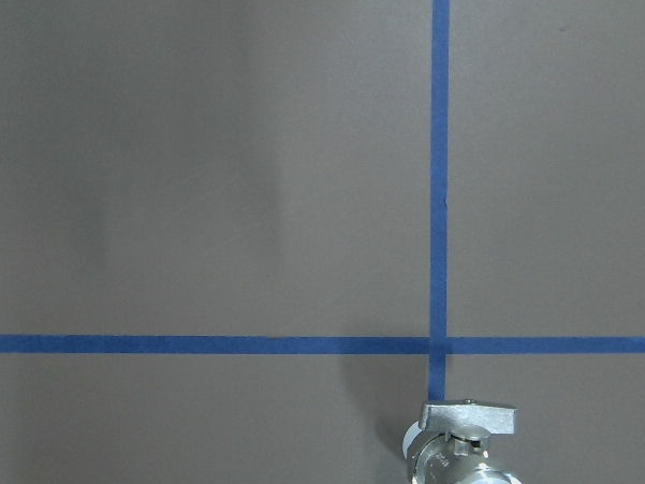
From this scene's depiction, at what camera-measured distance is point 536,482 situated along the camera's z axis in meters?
0.300

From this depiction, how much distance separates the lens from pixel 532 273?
0.298 m

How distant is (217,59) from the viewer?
279 millimetres

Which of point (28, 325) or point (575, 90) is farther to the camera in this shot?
point (575, 90)

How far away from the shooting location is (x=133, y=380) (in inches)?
10.88

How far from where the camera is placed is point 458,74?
293 mm

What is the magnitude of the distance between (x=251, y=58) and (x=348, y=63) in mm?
55

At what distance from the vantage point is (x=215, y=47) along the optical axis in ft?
0.915

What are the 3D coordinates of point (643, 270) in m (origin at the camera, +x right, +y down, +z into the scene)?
(0.196, 0.018, 0.306)

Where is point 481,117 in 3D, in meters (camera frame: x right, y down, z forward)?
(0.093, -0.073, 0.294)

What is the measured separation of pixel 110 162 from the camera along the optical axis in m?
0.274

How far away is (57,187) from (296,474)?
210mm

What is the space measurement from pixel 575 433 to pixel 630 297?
89 mm

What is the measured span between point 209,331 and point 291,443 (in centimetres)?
8.0

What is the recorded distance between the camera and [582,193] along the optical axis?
0.988 feet

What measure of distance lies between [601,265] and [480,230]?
7.9 centimetres

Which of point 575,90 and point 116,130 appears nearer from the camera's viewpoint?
point 116,130

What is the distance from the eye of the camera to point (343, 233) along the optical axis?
0.287 meters

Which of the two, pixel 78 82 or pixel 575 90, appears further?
pixel 575 90

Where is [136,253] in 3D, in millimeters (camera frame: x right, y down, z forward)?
(-103, 7, 276)

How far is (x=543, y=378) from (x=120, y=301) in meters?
0.251
